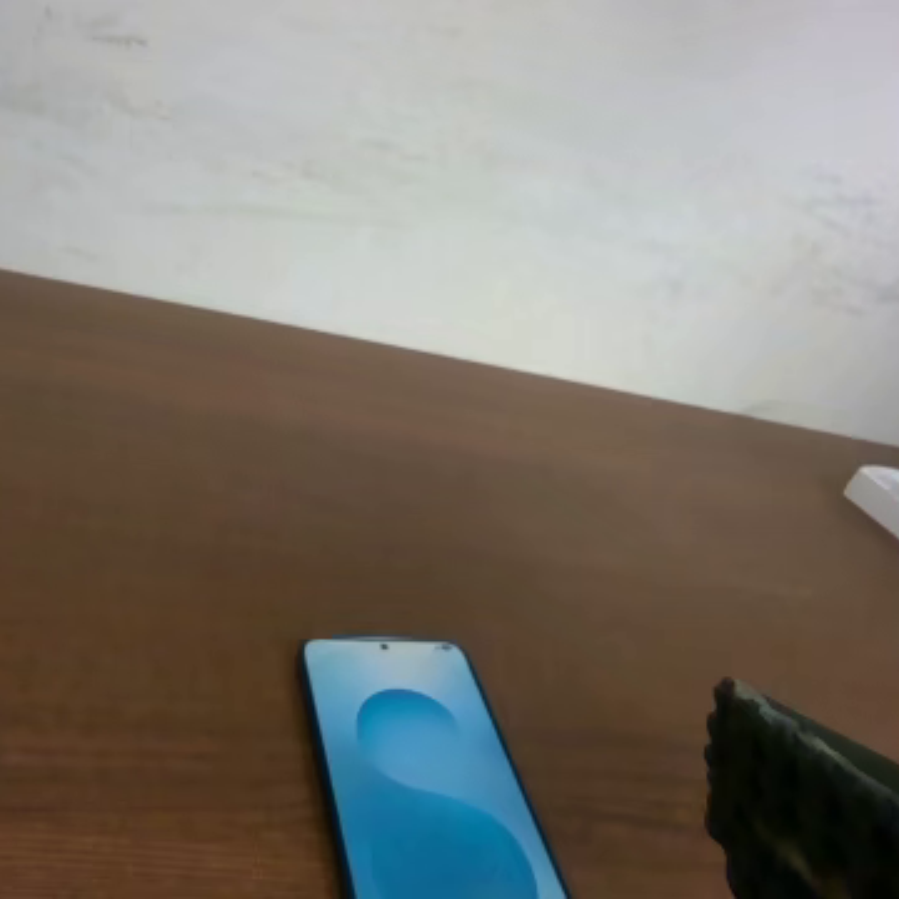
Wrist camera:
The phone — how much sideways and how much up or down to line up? right by 0.036 meters and down by 0.167 meters
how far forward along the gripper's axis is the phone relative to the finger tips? 0.124 meters
